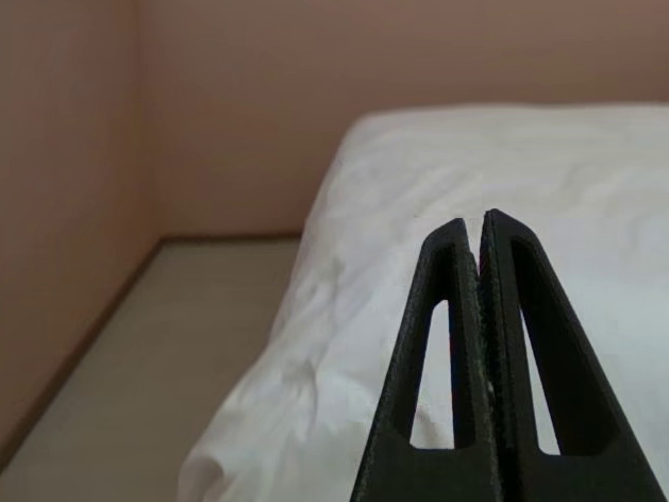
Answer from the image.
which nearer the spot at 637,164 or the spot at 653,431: The spot at 653,431.
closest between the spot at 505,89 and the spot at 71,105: The spot at 71,105.
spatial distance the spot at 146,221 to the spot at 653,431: 2.3 meters.
